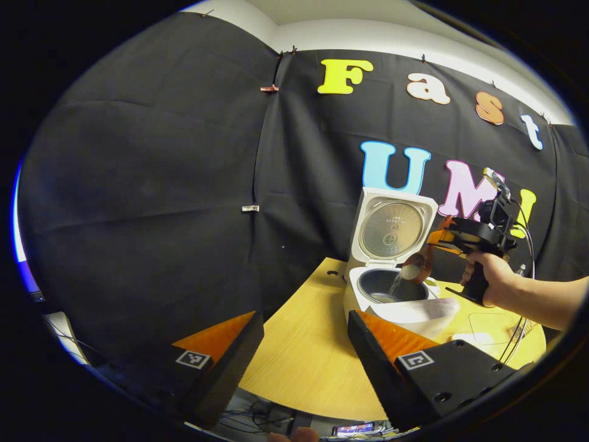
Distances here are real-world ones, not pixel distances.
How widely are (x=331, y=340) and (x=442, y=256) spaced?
0.711m

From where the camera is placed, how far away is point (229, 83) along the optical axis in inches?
24.68

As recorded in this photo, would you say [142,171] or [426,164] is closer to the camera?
[142,171]

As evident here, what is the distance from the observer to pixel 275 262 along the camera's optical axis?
109.5 cm

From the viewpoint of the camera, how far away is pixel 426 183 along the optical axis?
2.397 feet

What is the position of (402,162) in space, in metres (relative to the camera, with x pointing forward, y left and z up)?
(0.764, -0.491, 0.305)

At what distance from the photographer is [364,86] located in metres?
0.725

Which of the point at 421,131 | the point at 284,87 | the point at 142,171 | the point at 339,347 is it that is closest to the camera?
the point at 339,347

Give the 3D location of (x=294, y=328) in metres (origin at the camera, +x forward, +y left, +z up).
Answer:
(0.466, 0.002, -0.333)

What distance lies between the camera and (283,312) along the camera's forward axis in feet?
1.754

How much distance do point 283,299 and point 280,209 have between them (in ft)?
2.084

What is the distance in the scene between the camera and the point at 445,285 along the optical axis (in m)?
0.672

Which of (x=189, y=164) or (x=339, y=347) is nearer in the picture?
(x=339, y=347)

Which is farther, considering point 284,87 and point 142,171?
point 284,87

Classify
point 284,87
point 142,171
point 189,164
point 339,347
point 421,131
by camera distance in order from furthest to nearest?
point 284,87 > point 421,131 > point 189,164 > point 142,171 > point 339,347

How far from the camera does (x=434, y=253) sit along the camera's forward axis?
0.758m

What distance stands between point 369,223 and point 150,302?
812 millimetres

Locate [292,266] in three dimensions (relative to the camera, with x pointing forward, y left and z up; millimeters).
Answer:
(1093, 14, -296)

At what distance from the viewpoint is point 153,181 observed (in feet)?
1.652

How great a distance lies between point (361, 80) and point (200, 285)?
136.5 cm

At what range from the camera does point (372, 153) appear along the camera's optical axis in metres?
0.810

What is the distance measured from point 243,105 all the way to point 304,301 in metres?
0.965

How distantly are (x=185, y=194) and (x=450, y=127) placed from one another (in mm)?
1197
